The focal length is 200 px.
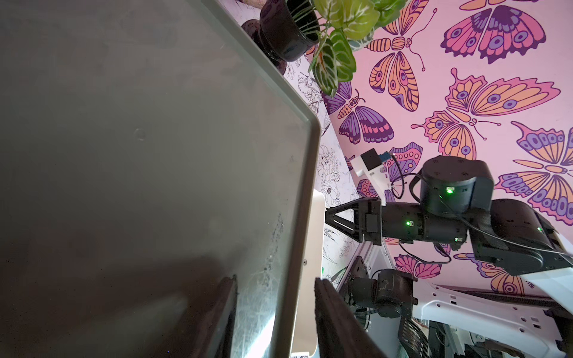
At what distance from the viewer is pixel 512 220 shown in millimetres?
250

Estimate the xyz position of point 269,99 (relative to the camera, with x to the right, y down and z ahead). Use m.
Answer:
(-0.007, -0.055, 0.155)

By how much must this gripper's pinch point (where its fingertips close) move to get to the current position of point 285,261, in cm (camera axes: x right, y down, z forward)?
(0.5, 0.2, 3.6)

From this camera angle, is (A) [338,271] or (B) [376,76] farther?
(B) [376,76]

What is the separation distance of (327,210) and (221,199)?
0.294m

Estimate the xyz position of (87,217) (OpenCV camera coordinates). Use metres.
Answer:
(-0.068, 0.014, 0.072)

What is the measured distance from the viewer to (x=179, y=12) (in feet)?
0.384

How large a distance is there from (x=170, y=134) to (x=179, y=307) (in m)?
0.074

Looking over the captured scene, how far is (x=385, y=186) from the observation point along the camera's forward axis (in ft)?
1.102

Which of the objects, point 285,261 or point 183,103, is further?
point 285,261

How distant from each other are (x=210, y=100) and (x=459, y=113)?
67.2cm

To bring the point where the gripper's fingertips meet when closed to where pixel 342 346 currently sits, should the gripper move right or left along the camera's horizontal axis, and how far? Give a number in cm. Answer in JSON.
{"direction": "right", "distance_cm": 2.1}

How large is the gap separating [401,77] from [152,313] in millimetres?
721

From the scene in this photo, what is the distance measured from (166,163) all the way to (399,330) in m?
0.887

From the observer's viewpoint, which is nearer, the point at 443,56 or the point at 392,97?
the point at 443,56

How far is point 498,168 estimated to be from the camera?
51.4cm

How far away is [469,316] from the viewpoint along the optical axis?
378 mm

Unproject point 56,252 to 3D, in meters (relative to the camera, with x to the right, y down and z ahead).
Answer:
(-0.072, 0.024, 0.065)

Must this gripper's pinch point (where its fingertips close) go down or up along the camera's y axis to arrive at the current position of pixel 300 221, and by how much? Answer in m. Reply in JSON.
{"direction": "up", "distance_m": 0.019}

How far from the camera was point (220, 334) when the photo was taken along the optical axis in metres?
0.066

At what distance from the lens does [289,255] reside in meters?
0.134

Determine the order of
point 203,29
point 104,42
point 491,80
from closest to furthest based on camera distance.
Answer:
point 104,42 → point 203,29 → point 491,80

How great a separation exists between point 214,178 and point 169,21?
0.282ft

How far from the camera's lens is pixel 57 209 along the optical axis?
0.067 meters

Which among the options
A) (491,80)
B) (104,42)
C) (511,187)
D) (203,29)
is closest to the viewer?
(104,42)

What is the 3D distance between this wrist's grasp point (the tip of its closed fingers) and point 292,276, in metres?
0.036

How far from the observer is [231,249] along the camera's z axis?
10.7 cm
